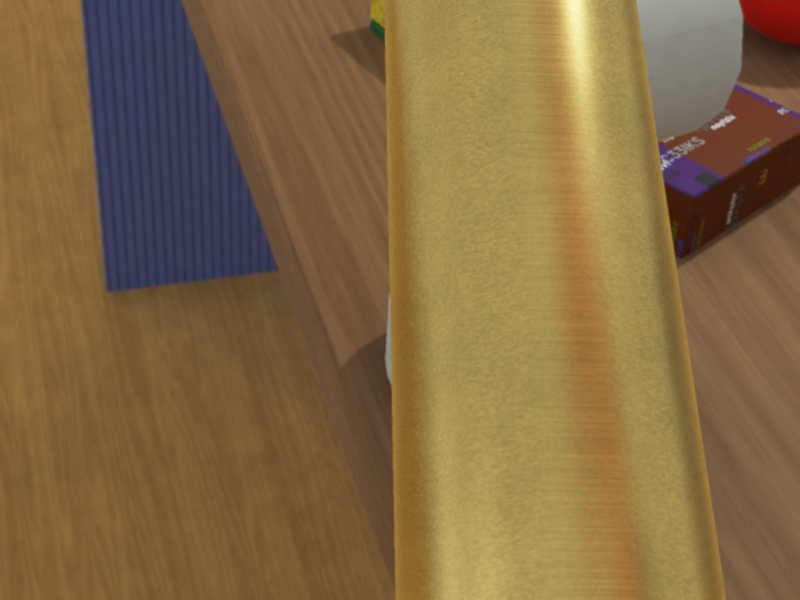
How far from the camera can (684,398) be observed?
0.856 feet

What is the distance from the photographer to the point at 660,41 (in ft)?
1.392

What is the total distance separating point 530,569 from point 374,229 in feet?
1.233

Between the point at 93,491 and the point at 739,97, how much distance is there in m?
0.913

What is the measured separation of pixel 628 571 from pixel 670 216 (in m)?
0.371

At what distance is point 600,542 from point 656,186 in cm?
8.4

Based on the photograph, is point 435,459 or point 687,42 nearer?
point 435,459

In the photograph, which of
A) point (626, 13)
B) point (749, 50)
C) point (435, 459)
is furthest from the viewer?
point (749, 50)

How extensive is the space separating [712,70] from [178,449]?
1.075m

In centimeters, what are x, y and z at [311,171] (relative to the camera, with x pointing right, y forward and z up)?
(-3.7, 62.9, 5.4)

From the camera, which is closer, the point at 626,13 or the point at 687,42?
the point at 626,13

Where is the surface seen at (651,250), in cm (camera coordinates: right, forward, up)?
(4.6, 27.3, 0.9)

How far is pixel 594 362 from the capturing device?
25.1cm

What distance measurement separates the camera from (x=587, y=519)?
0.768 ft

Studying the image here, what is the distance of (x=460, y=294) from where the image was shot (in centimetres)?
26.3

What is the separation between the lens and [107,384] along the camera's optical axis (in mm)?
1515

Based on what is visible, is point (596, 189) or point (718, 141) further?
point (718, 141)

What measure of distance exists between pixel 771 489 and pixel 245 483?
0.967 metres

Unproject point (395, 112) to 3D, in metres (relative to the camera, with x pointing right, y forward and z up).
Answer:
(-0.001, 0.306, 0.039)

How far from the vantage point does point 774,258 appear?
1.958ft

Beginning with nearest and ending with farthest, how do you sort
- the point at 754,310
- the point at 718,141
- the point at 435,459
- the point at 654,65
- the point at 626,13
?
the point at 435,459, the point at 626,13, the point at 654,65, the point at 754,310, the point at 718,141

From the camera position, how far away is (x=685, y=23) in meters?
0.428

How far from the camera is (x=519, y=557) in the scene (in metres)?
0.232
